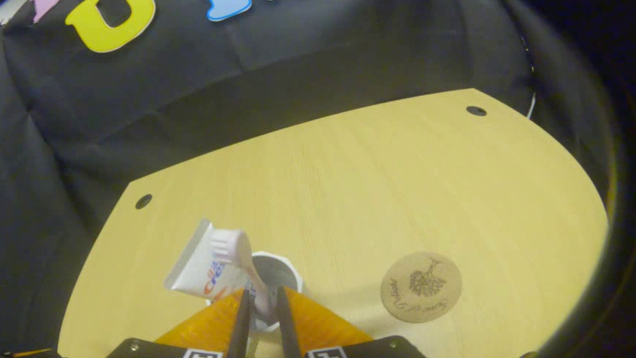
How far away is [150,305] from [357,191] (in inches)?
14.86

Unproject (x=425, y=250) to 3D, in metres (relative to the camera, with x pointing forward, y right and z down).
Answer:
(0.254, 0.133, 0.088)

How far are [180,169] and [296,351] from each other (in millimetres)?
686

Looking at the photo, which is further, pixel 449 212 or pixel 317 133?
pixel 317 133

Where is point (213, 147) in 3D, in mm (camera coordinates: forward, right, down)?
(654, -300, -114)

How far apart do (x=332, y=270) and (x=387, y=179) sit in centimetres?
19.1

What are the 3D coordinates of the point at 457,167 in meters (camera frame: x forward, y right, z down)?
(0.357, 0.237, -0.029)

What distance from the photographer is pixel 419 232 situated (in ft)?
0.914

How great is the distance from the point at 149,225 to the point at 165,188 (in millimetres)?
162

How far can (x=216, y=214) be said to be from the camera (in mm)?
397

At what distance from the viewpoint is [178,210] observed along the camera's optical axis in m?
0.446

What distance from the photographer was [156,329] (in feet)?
0.677

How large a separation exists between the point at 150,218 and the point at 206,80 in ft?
1.360

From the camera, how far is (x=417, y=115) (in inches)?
20.96

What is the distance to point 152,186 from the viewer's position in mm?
595

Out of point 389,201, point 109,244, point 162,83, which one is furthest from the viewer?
point 162,83

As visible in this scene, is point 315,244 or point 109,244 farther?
point 109,244

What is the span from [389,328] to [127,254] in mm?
499

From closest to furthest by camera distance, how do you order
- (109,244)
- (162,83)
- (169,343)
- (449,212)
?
(169,343), (449,212), (109,244), (162,83)

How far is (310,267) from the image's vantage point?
268 mm

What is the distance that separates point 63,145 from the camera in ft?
1.548

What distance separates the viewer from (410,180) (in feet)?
1.182

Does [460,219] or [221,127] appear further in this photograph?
[221,127]
